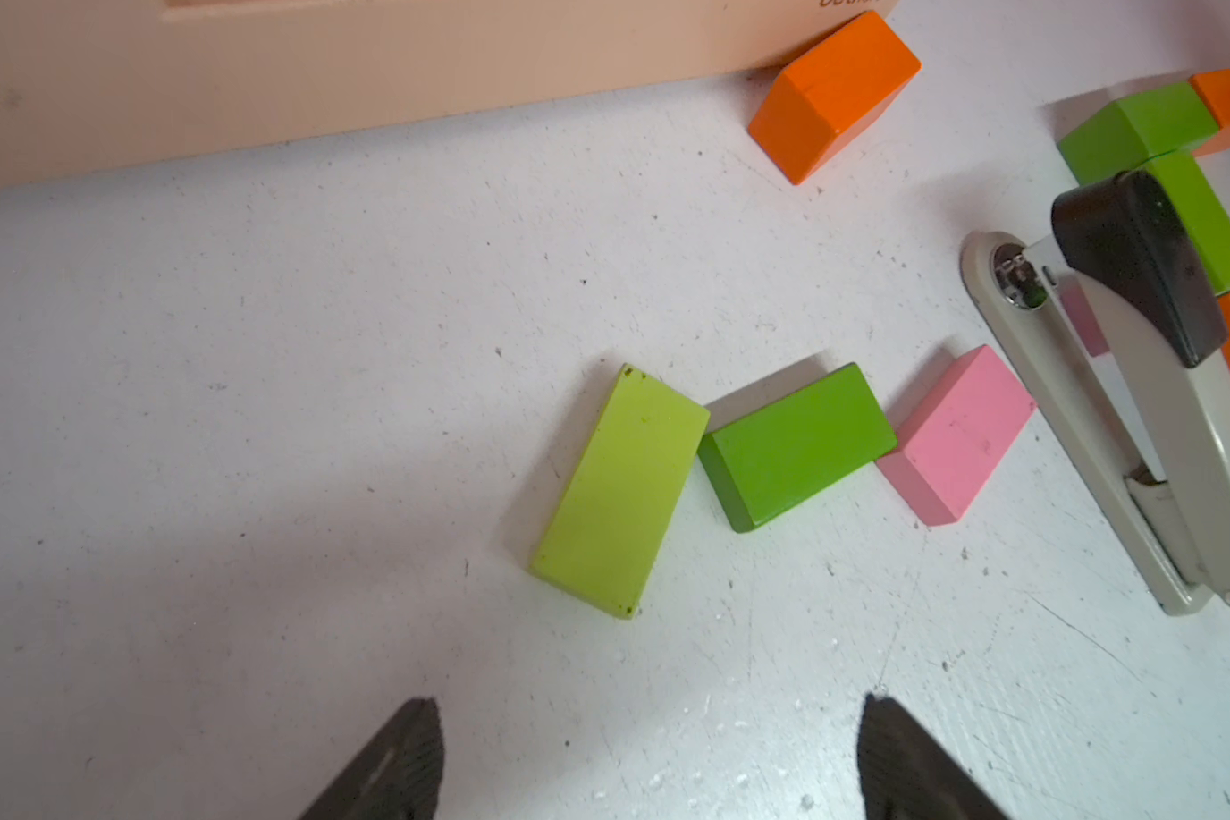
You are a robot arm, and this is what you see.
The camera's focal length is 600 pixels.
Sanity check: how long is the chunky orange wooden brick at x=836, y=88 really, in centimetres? 6.3 centimeters.
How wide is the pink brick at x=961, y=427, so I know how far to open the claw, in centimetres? 3.1 centimeters.
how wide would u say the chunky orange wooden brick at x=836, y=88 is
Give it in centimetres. 3.2 centimeters.
